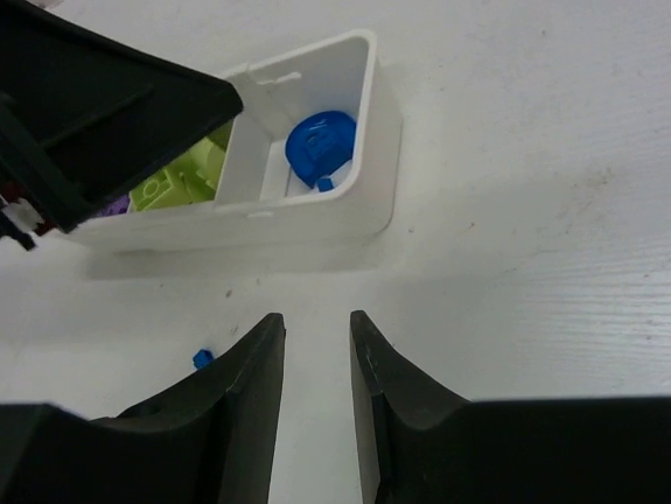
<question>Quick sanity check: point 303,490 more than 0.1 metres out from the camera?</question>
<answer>yep</answer>
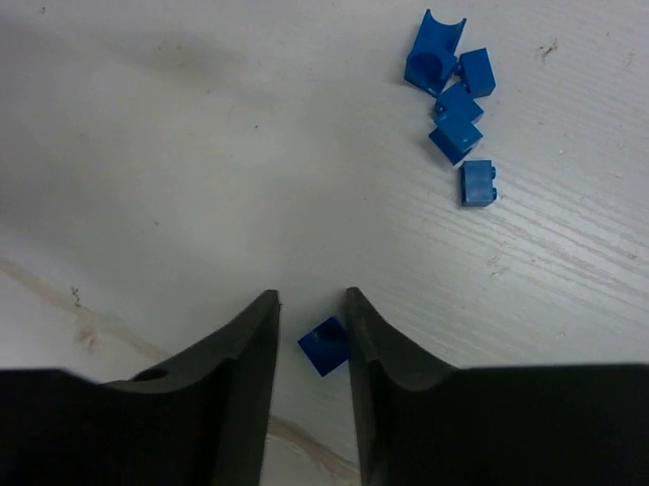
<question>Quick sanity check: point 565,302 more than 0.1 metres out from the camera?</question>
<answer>yep</answer>
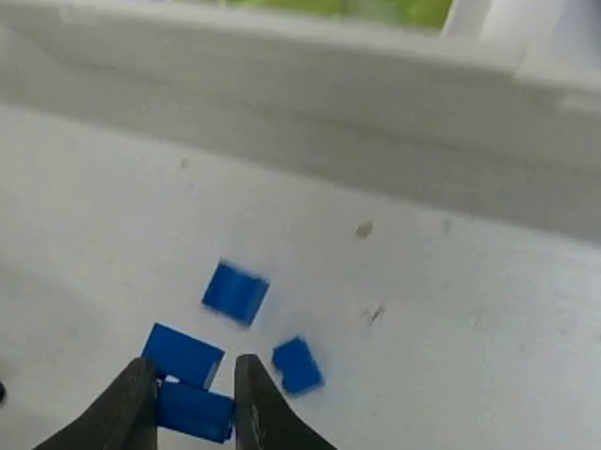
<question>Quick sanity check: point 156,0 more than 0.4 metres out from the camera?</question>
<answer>nope</answer>
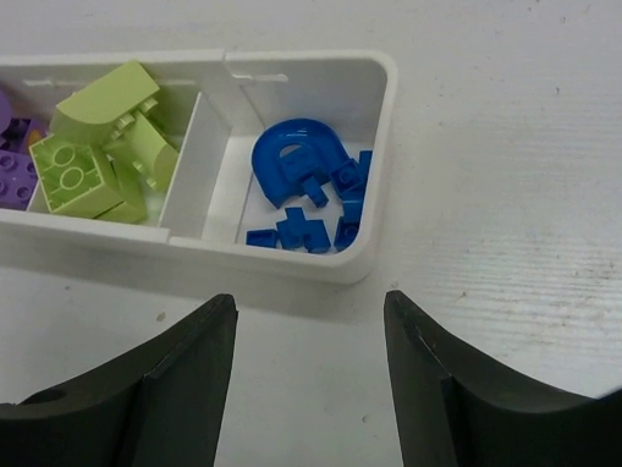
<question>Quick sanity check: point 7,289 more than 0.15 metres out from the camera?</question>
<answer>yep</answer>
